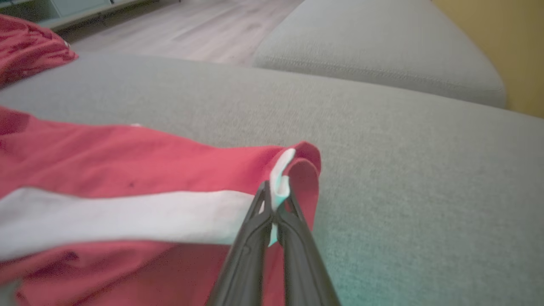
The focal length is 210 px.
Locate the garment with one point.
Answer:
(127,170)

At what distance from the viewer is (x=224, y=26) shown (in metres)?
1.721

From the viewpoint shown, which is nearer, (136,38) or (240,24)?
(136,38)

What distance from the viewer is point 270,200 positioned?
0.087 metres

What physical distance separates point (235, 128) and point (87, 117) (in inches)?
6.62

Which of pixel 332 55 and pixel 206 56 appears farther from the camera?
pixel 206 56

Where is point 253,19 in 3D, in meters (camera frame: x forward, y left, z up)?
(1.852, 0.173, 1.352)

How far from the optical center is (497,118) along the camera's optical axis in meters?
0.239

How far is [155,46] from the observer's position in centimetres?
143.2

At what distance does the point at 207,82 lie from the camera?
27.8 cm

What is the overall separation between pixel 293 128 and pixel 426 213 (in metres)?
0.129

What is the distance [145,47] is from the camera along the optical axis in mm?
1433

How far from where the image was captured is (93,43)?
1.514 m

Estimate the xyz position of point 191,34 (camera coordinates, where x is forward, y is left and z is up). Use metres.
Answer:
(1.595, 0.629, 1.052)

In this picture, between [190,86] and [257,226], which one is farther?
[190,86]

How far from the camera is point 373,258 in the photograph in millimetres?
127

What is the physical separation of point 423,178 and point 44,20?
2404mm

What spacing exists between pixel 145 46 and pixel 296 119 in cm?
173.6
